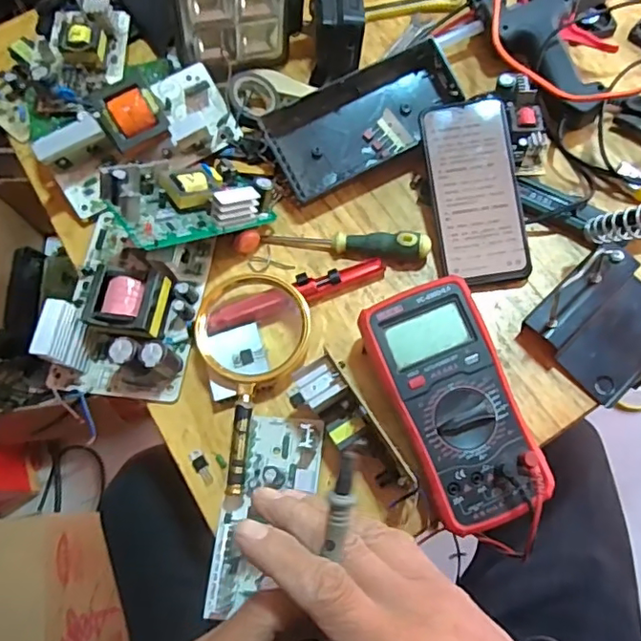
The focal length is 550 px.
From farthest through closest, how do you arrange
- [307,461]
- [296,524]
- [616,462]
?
[616,462], [307,461], [296,524]

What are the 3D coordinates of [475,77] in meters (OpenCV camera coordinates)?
(0.159, -0.246, 0.547)

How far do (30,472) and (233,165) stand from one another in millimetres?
775

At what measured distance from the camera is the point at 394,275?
1.600 ft

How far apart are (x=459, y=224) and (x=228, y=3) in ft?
0.943

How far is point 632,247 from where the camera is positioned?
0.465 m

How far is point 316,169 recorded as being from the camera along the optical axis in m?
0.521

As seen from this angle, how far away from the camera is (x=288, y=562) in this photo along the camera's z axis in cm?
24.4

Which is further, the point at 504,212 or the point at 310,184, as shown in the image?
the point at 310,184

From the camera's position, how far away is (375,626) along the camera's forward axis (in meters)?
0.230

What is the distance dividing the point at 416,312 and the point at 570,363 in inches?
5.55

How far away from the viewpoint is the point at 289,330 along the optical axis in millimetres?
491

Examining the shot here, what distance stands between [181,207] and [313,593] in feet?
1.065

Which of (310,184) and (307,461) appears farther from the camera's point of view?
(310,184)

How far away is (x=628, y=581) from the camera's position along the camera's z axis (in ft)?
1.721

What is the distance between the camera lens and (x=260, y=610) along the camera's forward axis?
262 mm

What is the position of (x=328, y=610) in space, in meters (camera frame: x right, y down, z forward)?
(0.004, 0.122, 0.231)

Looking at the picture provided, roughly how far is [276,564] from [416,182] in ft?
1.229

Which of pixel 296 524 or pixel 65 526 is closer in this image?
pixel 296 524

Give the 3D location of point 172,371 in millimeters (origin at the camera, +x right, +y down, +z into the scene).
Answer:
(-117, 42, 472)

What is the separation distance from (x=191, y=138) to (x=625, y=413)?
0.852 metres

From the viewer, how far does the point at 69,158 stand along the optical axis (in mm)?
511

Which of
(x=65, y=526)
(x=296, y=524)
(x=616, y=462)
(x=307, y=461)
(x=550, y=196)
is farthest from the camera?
(x=616, y=462)
